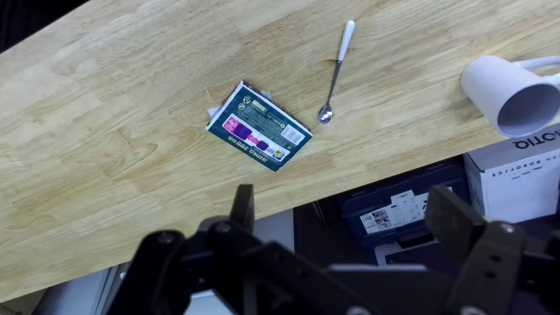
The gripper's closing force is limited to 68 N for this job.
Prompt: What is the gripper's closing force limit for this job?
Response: 68 N

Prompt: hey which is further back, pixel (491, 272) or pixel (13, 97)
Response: pixel (13, 97)

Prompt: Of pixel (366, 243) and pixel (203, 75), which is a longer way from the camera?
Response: pixel (366, 243)

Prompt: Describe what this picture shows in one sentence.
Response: A wrist camera looks down at a light wooden table with a dark green packet, a small spoon with a pale handle and a white mug lying on its side, with black gripper fingers at the bottom edge.

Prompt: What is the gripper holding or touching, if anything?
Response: The gripper doesn't appear to be holding or touching anything.

